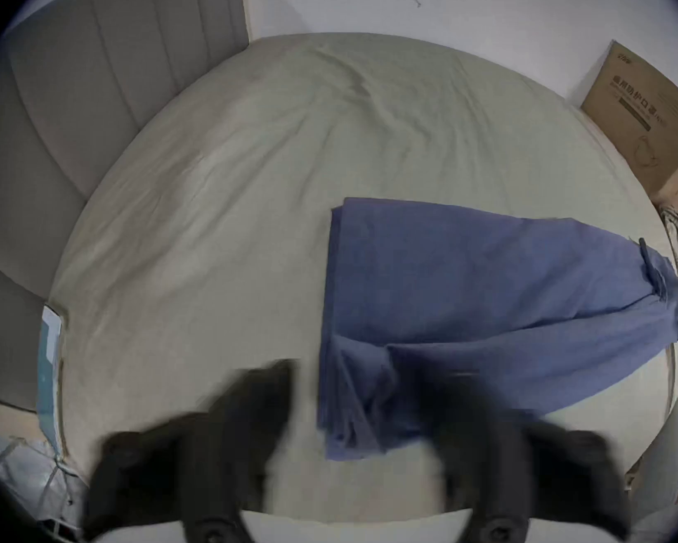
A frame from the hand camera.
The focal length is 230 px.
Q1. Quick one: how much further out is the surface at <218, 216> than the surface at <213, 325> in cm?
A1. 3.8 cm

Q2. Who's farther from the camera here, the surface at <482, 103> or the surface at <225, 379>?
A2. the surface at <482, 103>

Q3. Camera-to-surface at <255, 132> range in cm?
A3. 23.3 cm

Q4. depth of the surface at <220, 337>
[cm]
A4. 14.3 cm

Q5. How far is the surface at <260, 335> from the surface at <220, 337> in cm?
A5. 2.9 cm

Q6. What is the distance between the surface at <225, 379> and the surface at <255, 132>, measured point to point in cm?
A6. 25.3 cm

